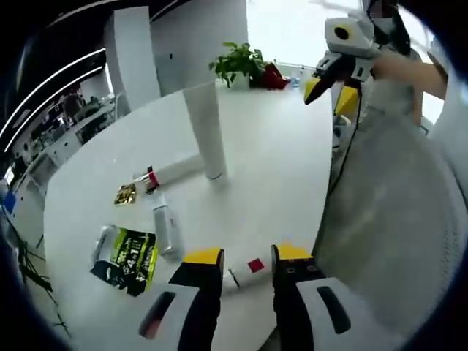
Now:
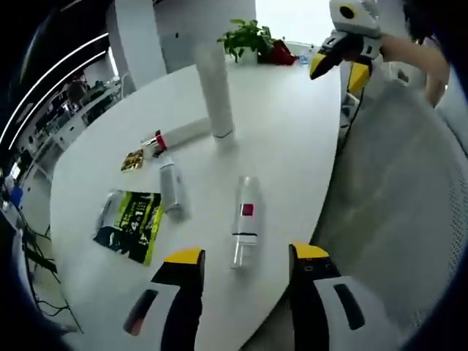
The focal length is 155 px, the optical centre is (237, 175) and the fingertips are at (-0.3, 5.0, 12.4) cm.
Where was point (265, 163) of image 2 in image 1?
[257, 202]
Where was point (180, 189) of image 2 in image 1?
[174, 233]
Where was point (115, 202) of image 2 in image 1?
[110, 238]
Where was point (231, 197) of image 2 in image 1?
[225, 237]
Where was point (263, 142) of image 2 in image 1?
[254, 178]
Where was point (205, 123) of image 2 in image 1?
[198, 161]
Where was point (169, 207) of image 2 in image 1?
[164, 251]
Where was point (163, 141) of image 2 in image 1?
[155, 179]
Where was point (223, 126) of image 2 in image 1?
[215, 168]
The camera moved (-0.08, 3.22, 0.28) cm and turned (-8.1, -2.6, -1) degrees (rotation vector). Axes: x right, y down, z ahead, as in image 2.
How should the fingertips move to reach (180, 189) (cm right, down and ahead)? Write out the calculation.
Match in image 1: (174, 233)
Lens distortion: too large to triangulate
Depth by eye ≈ 22.5 cm
Right of the camera ≈ -8.7 cm
Down from the camera ≈ 2.2 cm
Offset = (right, down, depth) - fingertips = (-8.7, 2.2, 22.5) - (-0.3, 5.0, 12.4) = (-8.4, -2.8, 10.1) cm
Between the fingers? no
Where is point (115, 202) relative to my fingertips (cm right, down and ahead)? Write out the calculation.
Match in image 1: (110, 238)
Lens distortion: too large to triangulate
Depth by eye ≈ 23.0 cm
Right of the camera ≈ -23.9 cm
Down from the camera ≈ 5.3 cm
Offset = (right, down, depth) - fingertips = (-23.9, 5.3, 23.0) - (-0.3, 5.0, 12.4) = (-23.6, 0.3, 10.6) cm
Between the fingers? no
